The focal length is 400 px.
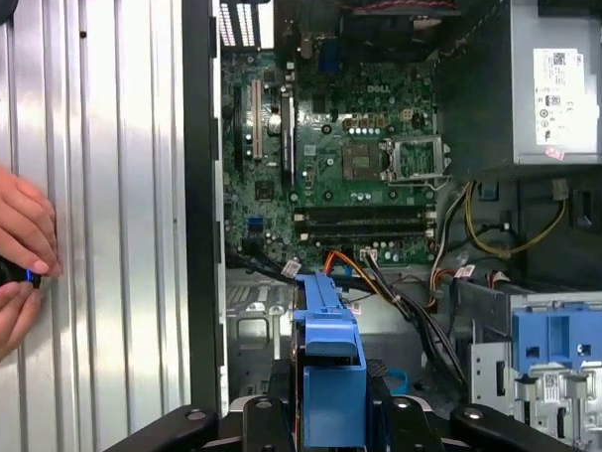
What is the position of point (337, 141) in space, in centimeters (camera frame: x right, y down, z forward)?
(4.2, -9.6, 44.9)

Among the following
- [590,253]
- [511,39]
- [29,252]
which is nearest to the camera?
[511,39]

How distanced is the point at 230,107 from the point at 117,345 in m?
0.301

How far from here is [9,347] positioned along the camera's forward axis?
40.2cm

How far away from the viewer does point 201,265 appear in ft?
0.932

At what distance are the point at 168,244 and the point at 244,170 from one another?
0.124 m

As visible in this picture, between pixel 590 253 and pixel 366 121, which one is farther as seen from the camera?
pixel 366 121

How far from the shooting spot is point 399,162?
44.6 centimetres

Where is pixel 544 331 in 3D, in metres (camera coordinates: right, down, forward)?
(0.191, 0.082, 0.306)

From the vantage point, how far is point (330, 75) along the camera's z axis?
44.9cm

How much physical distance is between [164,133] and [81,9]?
0.172 meters

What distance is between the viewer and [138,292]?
45.3 cm

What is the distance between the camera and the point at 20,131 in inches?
17.53

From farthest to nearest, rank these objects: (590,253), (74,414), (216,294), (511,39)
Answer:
(74,414), (590,253), (511,39), (216,294)

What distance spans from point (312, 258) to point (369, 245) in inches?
2.55

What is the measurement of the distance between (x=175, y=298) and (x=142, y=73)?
0.264 m

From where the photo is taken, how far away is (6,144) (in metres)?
0.444

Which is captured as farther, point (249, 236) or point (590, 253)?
point (249, 236)

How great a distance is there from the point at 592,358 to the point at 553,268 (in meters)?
0.118

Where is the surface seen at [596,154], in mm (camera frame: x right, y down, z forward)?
(242, -59, 319)

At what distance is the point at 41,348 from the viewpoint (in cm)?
44.7

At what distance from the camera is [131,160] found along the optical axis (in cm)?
45.3

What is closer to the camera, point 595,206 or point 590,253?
point 595,206
